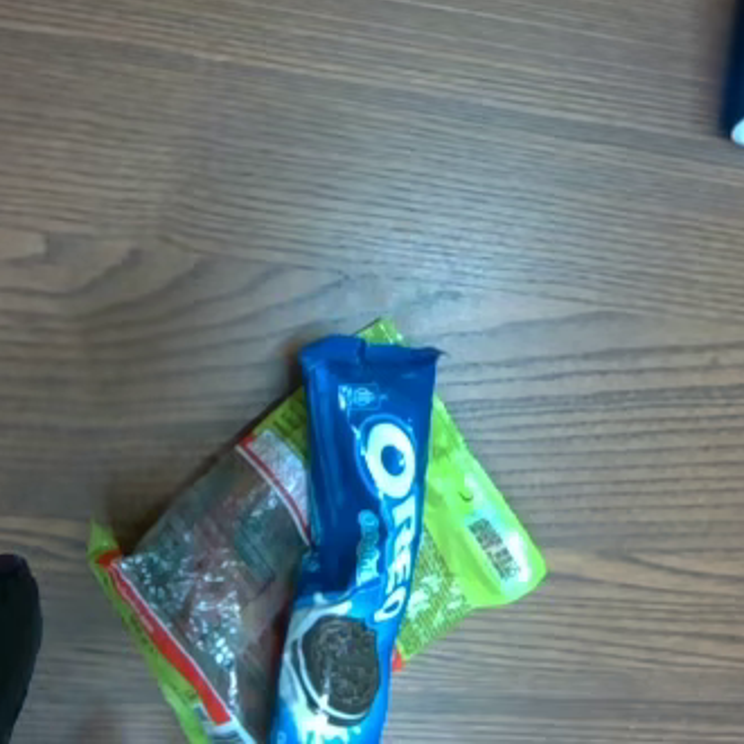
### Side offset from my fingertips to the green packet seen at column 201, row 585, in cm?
Left: 8.5 centimetres.

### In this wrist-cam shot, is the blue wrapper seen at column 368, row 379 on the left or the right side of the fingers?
Left.

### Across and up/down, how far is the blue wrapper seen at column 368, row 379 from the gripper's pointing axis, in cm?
Left: 1.8 centimetres and down: 6.8 centimetres.

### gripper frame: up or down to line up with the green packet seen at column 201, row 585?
Down.

